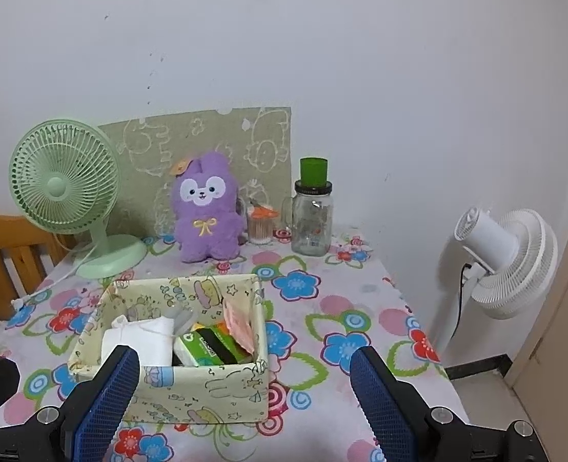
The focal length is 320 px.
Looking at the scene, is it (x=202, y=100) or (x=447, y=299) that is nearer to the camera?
(x=202, y=100)

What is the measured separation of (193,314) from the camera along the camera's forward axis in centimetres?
38.5

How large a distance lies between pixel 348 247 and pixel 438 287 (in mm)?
423

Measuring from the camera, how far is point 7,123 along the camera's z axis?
0.539m

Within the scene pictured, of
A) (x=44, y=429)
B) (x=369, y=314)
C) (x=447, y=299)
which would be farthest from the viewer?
(x=447, y=299)

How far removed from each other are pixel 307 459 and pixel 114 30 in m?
0.818

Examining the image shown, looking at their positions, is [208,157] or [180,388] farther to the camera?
[208,157]

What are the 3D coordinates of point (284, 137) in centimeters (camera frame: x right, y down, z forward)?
(0.4, -20.3, 66.9)

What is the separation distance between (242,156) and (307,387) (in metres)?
0.499

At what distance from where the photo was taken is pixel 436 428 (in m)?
0.065

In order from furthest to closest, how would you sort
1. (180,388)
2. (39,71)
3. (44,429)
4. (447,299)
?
(447,299), (39,71), (180,388), (44,429)

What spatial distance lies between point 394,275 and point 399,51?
1.909ft

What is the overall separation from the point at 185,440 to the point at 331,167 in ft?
1.998

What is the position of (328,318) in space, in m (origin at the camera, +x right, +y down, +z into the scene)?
(0.068, 0.128, 0.455)

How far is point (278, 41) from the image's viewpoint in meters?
0.582

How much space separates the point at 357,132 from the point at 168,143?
16.45 inches

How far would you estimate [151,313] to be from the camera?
1.242 feet

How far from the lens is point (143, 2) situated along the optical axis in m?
0.500

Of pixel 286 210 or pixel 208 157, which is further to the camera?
pixel 286 210

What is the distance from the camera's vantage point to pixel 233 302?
38.8 centimetres

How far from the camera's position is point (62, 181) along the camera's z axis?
418 mm

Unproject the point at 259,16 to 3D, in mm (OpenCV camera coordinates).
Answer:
(-36, -454, 554)

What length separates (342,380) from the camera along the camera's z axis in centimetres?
34.8
